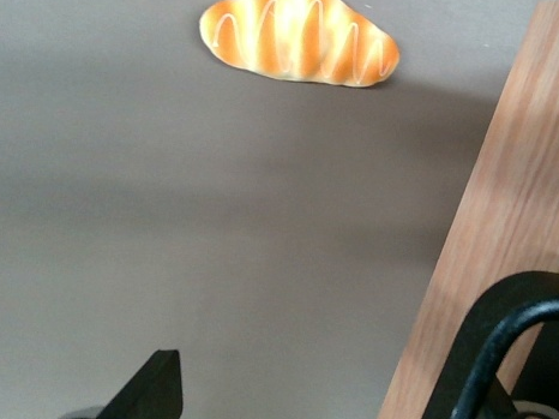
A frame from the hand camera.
**Is the orange-striped bread roll inside 9 cm of the manipulator's finger tips? (yes/no)**
No

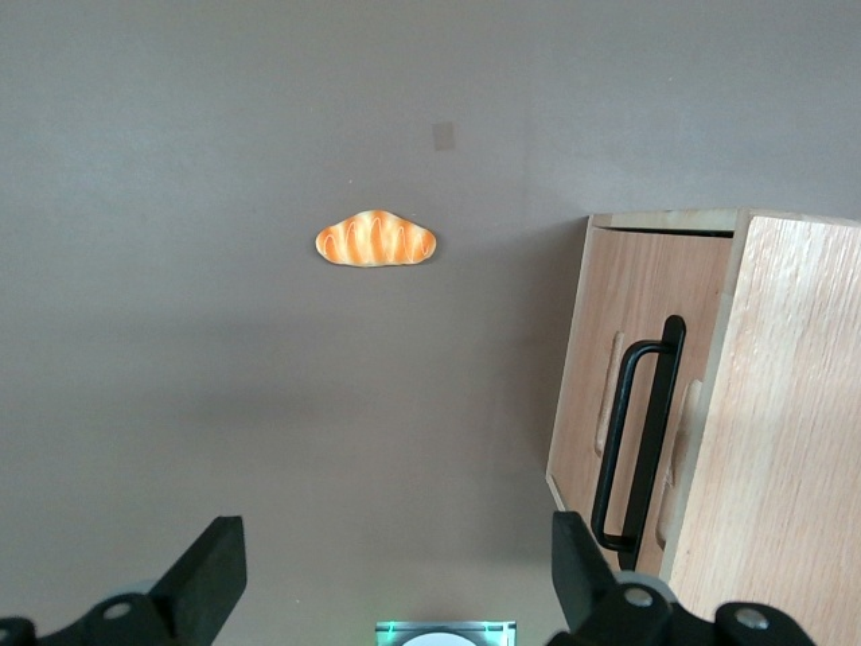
**Is the black handle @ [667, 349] inside 20 cm of the manipulator's finger tips? (yes/no)**
No

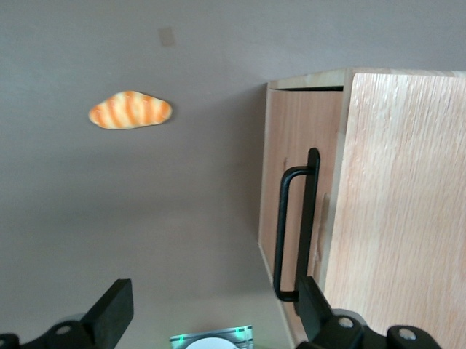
**Is the orange-striped bread roll inside 20 cm of the manipulator's finger tips? (yes/no)**
No

